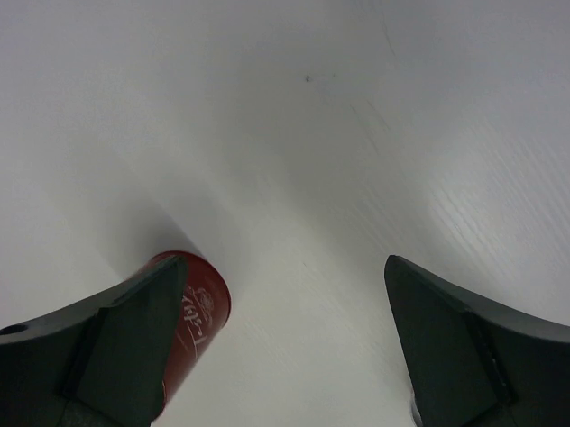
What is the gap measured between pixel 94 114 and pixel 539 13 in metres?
0.301

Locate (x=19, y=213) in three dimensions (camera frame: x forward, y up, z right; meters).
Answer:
(0.332, -0.001, -0.251)

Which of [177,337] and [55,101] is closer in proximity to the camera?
[177,337]

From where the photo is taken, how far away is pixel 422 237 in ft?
0.787

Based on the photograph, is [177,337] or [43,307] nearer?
[177,337]

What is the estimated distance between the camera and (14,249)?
348mm

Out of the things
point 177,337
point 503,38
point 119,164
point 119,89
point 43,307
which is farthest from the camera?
point 43,307

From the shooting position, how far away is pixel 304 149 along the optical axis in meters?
0.242

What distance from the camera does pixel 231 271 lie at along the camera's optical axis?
0.950 ft

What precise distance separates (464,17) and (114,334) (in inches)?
8.92

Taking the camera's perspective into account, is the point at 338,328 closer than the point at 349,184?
No

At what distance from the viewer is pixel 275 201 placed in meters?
0.260

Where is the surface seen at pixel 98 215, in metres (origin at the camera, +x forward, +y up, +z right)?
(0.308, -0.002, -0.162)

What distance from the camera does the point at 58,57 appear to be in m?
0.270

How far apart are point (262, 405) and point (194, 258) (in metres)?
0.158

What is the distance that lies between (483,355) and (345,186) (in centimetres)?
17.6

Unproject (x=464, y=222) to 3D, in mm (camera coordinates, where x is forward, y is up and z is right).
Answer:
(230, -6, 118)

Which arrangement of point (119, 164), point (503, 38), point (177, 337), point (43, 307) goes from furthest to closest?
point (43, 307)
point (119, 164)
point (177, 337)
point (503, 38)

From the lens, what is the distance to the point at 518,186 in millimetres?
214

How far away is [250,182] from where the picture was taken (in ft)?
0.853

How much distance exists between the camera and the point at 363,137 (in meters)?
0.229

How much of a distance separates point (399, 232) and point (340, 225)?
4.1cm

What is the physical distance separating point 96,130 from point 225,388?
0.256 metres
